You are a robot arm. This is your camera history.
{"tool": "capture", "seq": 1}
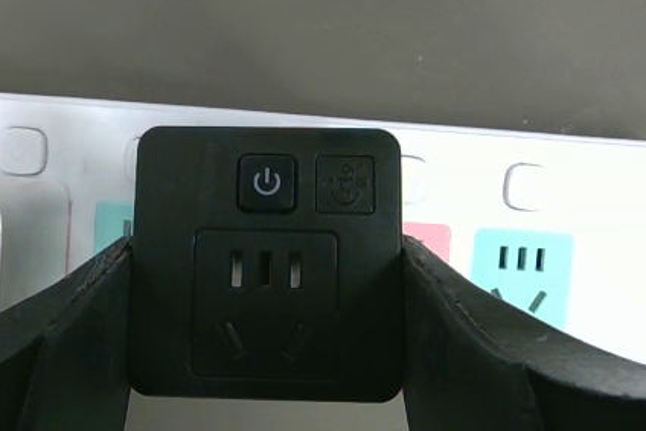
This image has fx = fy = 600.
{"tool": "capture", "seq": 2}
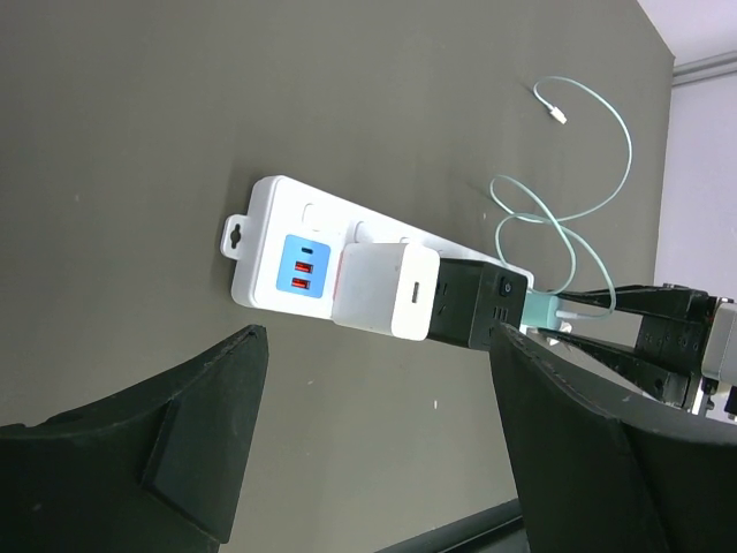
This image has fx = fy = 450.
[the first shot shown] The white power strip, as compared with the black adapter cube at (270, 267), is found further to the right in the image.
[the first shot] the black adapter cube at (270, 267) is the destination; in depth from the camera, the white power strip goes closer
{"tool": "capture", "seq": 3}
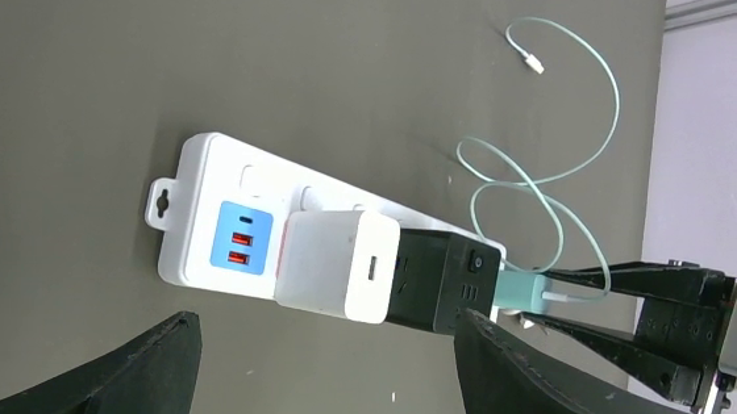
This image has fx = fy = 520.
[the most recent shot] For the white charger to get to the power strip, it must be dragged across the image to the left.
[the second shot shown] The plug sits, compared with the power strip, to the right in the photo.
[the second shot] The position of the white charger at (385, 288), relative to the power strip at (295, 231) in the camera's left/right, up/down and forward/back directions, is 53 millimeters right, 34 millimeters down and 11 millimeters back.
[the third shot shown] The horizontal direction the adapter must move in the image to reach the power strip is left.
